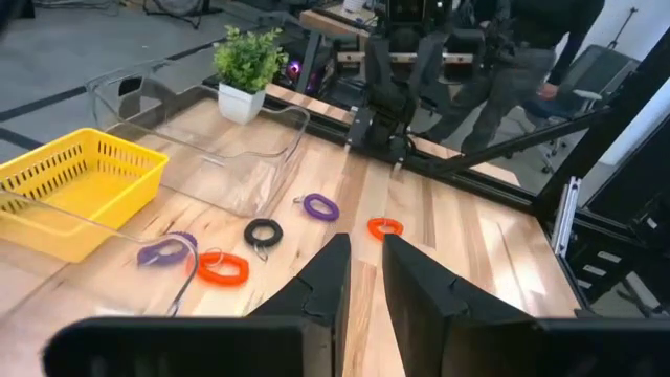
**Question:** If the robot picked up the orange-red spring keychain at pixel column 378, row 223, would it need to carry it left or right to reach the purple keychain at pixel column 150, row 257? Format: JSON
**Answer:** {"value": "left"}

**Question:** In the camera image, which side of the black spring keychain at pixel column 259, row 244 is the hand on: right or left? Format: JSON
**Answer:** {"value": "right"}

